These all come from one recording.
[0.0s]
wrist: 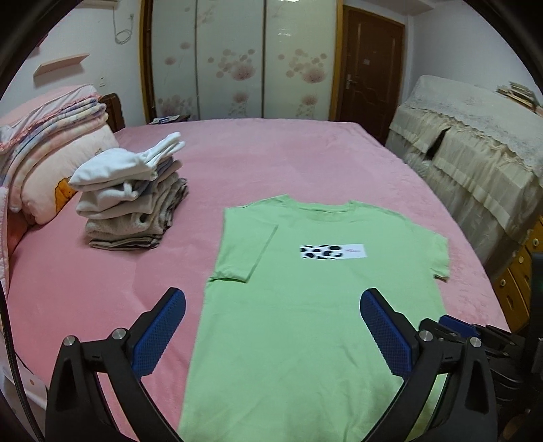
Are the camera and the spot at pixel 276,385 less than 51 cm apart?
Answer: yep
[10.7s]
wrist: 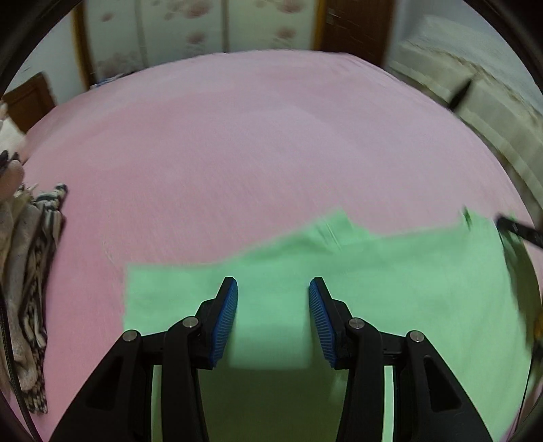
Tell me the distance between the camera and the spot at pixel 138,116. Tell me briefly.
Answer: About 23.3 cm.
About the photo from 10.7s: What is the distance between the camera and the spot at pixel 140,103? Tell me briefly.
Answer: 27.0 cm or so.
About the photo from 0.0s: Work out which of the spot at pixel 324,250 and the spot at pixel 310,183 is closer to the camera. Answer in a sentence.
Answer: The spot at pixel 324,250 is the nearer one.
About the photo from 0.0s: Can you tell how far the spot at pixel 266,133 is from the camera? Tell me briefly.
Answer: About 102.5 cm.
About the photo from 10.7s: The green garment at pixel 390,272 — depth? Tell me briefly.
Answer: 11.6 cm, roughly.
